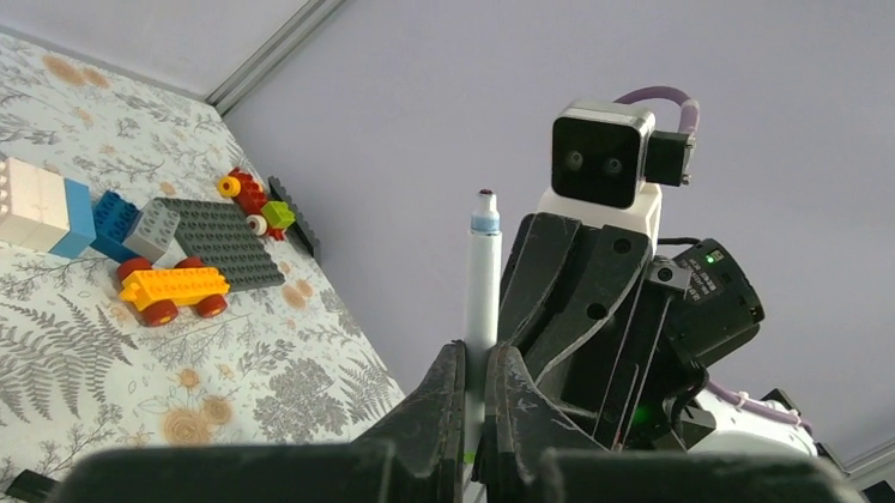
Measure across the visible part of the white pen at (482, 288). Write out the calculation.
Real span ≈ 6.7 cm
Endpoints: (473, 456), (488, 190)
Span in pixels = √((488 - 473)² + (456 - 190)²) = 266 px
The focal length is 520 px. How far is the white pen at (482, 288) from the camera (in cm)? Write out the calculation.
Distance from the camera = focal length × real span / span in pixels = 520 × 6.7 / 266 = 13.1 cm
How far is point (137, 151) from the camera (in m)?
0.60
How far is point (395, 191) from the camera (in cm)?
82.7
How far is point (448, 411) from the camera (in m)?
0.09
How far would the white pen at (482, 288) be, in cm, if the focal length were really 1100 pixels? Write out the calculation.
Distance from the camera = focal length × real span / span in pixels = 1100 × 6.7 / 266 = 27.7 cm
